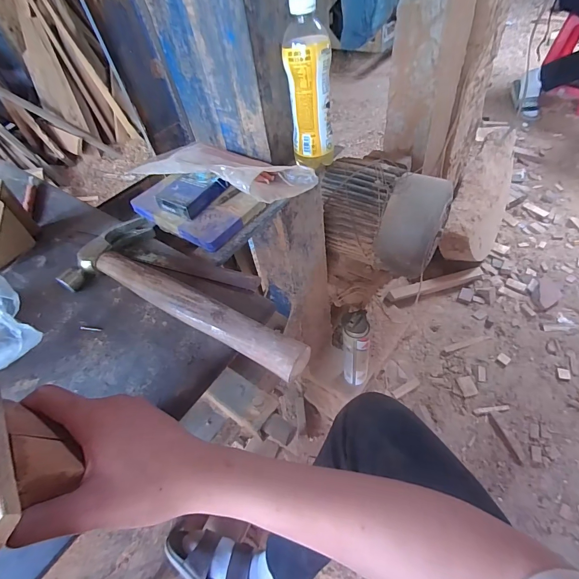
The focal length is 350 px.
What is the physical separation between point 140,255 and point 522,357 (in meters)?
1.176

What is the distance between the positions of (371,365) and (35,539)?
1.008 metres

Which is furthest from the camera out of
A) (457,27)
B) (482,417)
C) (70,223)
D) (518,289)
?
(518,289)

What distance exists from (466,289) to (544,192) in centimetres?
77.5

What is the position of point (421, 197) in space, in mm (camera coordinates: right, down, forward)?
(268, -187, 714)

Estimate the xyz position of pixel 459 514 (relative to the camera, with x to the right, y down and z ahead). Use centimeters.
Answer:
(12.3, 16.3, 25.4)

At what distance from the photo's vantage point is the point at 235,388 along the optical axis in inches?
27.62

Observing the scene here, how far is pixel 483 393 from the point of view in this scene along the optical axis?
3.484 feet

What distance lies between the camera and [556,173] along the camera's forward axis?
1.735m

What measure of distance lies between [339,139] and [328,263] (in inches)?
64.14

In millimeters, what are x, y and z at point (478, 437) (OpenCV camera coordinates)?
(540, 421, 1002)

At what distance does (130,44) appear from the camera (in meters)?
0.606

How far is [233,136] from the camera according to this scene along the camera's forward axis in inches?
21.09

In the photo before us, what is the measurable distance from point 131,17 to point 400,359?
3.610 ft

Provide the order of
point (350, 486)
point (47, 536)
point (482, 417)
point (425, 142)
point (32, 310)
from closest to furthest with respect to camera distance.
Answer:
point (47, 536)
point (350, 486)
point (32, 310)
point (425, 142)
point (482, 417)

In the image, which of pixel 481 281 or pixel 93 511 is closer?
pixel 93 511

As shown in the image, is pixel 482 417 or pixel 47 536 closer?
pixel 47 536

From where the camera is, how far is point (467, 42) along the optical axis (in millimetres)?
838

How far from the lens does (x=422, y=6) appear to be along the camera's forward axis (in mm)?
760

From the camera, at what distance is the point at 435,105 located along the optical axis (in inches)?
34.44

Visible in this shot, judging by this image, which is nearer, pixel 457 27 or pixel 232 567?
pixel 232 567

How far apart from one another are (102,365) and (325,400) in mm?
823

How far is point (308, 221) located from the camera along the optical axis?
2.245ft
